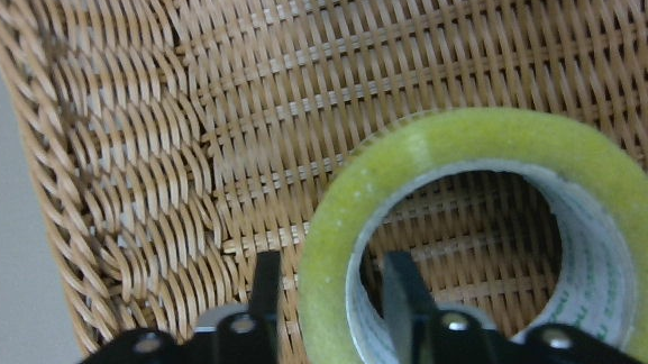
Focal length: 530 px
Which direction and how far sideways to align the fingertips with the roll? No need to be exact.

75 millimetres to the right.

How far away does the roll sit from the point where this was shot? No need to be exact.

153 millimetres.

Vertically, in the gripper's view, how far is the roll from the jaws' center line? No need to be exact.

30 millimetres up.

